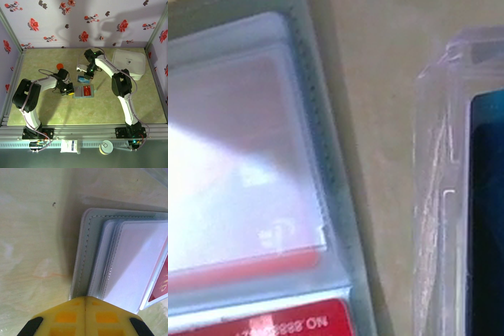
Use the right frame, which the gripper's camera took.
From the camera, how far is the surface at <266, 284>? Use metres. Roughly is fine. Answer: 0.15 metres
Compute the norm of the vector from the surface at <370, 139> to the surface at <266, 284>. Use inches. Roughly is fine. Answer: 2 inches
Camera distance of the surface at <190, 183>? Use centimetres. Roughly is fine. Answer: 16 centimetres
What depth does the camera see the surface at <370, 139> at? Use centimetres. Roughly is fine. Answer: 15 centimetres
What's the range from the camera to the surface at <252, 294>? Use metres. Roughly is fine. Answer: 0.16 metres
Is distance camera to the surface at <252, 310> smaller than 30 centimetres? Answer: yep
